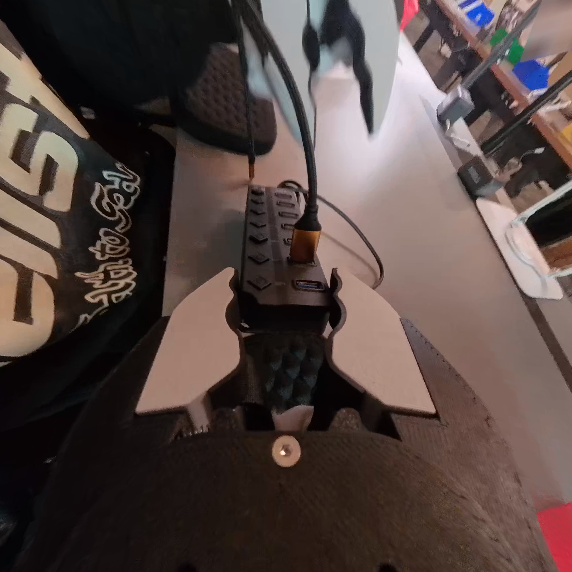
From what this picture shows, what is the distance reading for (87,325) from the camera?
17.8cm

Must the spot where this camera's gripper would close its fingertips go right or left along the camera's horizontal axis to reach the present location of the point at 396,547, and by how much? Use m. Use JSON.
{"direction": "right", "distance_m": 0.018}

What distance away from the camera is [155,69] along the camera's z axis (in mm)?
230

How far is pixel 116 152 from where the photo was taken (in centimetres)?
23.8

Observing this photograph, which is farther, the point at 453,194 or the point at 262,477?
the point at 453,194

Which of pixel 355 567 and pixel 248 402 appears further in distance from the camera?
pixel 248 402

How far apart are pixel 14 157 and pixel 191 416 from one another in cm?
22.2

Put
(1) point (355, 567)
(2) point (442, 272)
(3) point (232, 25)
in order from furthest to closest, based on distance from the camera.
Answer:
(2) point (442, 272) → (3) point (232, 25) → (1) point (355, 567)

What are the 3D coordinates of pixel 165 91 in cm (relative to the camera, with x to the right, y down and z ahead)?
(-12.8, -20.7, 25.5)

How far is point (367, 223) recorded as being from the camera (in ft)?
1.086

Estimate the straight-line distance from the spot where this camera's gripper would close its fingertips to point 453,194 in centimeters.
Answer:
50.6

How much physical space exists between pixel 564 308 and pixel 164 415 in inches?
28.14

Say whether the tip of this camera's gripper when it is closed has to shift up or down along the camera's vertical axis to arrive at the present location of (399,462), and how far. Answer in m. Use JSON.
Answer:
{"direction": "down", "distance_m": 0.044}

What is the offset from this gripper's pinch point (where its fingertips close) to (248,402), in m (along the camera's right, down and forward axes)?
(-0.026, 0.088, 0.020)

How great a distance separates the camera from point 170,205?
0.763 feet

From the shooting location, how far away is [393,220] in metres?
0.359

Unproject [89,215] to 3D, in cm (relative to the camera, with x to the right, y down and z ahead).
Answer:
(-15.9, -5.7, 19.4)

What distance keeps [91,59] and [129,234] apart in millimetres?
160

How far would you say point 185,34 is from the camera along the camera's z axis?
8.13 inches

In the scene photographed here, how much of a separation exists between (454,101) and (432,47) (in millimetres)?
3803

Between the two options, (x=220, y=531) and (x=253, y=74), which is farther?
(x=253, y=74)

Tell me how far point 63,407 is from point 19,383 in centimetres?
4.0

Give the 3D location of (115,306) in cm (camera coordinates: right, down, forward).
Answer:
(-13.3, 1.6, 18.8)

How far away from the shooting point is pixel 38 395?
0.564 feet

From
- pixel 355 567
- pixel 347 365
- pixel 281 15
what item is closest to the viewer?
pixel 355 567

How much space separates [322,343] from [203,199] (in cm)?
18.0

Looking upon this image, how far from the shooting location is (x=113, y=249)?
203 millimetres
